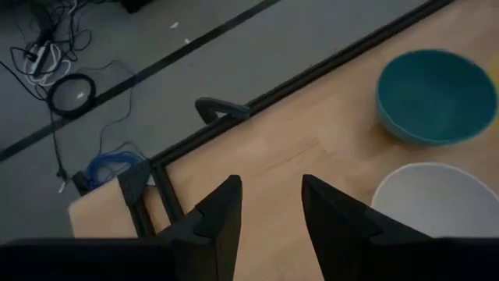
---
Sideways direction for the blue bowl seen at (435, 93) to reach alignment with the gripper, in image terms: left.
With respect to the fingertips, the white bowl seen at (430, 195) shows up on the right side of the frame.
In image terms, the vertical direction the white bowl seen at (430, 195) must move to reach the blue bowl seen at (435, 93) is up.
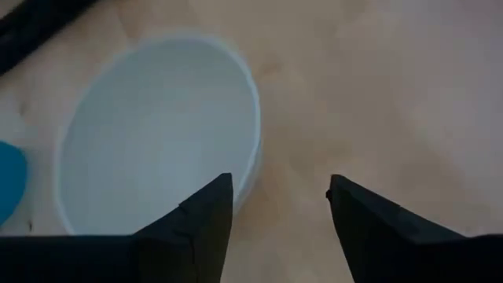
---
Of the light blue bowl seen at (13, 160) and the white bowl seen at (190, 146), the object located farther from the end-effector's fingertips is the light blue bowl.
